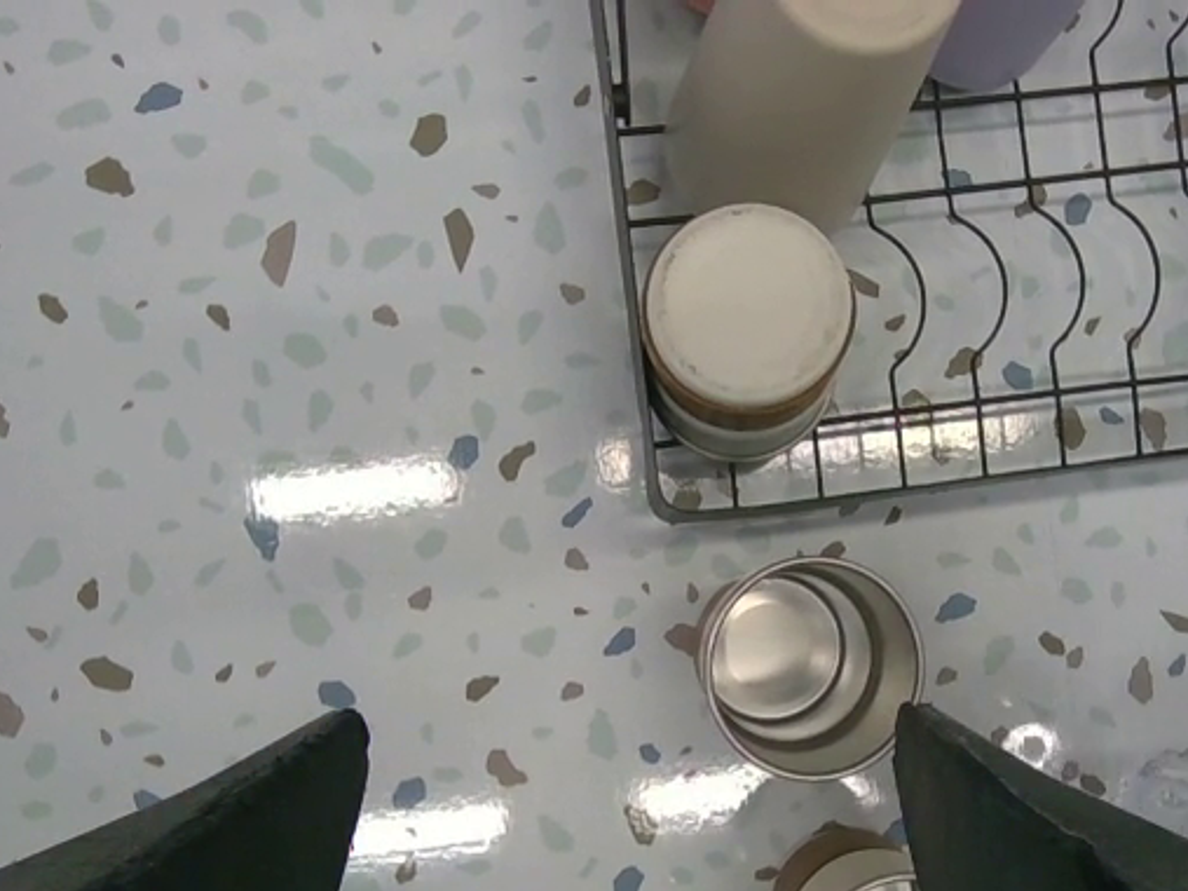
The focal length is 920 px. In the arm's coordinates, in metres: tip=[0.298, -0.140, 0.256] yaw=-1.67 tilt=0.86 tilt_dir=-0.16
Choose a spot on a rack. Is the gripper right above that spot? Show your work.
Rack: pixel (1107, 252)
Spot straight below the gripper: (613, 638)
Gap right in the image ≈ 0.221 m
Gap up in the image ≈ 0.174 m
Image right, in the arm's axes = (cos(yaw), sin(yaw)) = (cos(-1.67), sin(-1.67)) = (-0.099, -0.995)
Image up, in the arm's axes = (-sin(yaw), cos(yaw)) = (0.995, -0.099)
Move = gap right × image right + gap up × image up = 0.221 × (-0.099, -0.995) + 0.174 × (0.995, -0.099) = (0.151, -0.237) m
Goal = tip + move = (0.298, -0.140) + (0.151, -0.237) = (0.449, -0.377) m
Distance to move = √(0.151² + (-0.237)²) = 0.281 m
Lined up (within 0.02 m)? 0.281 ≥ 0.02, so no
